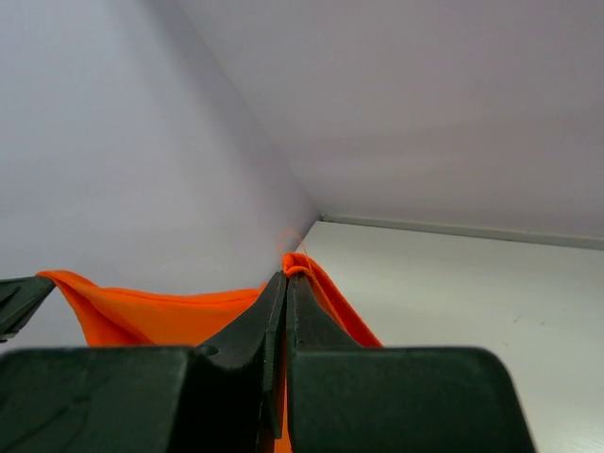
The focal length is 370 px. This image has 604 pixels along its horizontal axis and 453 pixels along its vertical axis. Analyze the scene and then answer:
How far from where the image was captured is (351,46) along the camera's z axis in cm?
68.5

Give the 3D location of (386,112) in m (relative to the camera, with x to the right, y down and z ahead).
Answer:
(0.168, -0.237, 0.758)

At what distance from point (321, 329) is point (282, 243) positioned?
3.512ft

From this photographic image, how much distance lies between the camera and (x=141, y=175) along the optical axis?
828 mm

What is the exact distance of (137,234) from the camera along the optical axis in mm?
838

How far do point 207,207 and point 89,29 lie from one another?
44.2 centimetres

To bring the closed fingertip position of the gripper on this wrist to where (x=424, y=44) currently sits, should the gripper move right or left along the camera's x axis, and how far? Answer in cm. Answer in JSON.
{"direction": "right", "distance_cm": 20.6}

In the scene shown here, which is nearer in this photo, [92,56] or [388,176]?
[92,56]

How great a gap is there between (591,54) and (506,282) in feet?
1.421

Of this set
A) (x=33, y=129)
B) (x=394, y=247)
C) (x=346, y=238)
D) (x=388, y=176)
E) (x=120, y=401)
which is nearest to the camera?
(x=120, y=401)

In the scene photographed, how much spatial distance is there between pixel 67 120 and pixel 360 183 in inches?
26.16

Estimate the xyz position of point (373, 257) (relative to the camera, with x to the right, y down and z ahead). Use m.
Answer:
(0.184, 0.074, 0.992)

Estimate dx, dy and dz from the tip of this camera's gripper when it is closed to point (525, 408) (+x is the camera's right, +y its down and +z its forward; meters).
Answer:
(0.364, 0.270, 0.448)

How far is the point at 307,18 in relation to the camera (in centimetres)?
68.7

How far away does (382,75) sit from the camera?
0.698 metres

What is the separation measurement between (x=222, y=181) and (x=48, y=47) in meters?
0.446

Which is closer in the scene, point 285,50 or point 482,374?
point 482,374

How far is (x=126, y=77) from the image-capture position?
782mm

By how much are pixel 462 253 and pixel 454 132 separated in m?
0.295

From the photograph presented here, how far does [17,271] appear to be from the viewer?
68.7 cm

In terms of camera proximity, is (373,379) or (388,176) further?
(388,176)

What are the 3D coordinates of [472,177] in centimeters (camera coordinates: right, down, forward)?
(35.0, -10.7, 77.2)

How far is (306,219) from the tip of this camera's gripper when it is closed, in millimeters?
1069

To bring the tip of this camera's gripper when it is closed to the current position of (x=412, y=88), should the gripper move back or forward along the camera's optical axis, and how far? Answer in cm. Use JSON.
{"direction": "forward", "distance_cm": 53.7}

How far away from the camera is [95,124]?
75.0 cm

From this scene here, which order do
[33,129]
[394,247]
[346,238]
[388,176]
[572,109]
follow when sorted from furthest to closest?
[346,238] > [394,247] > [388,176] > [33,129] > [572,109]

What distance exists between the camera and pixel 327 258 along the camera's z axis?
107.5cm
